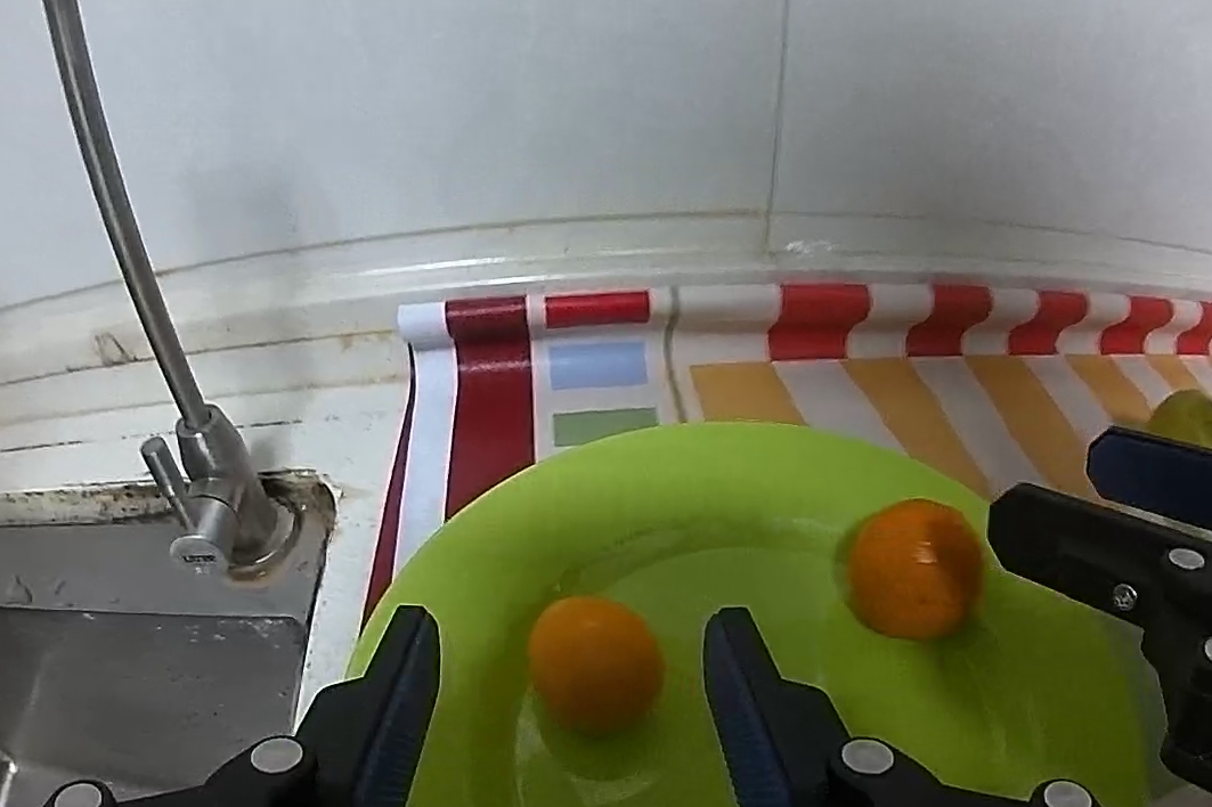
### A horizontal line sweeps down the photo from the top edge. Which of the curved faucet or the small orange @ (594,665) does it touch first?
The curved faucet.

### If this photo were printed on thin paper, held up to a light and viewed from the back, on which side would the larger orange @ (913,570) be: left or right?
Left.

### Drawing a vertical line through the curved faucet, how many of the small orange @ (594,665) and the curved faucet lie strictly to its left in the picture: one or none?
None.

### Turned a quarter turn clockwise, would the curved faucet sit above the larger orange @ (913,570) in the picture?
Yes.

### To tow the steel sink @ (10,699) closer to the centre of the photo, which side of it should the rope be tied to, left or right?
Right.

